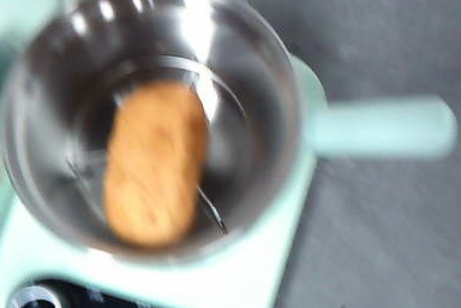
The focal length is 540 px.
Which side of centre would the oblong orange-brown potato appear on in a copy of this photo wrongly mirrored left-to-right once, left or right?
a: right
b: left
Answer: a
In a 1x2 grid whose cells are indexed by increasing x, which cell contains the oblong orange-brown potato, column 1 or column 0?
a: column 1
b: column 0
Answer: b
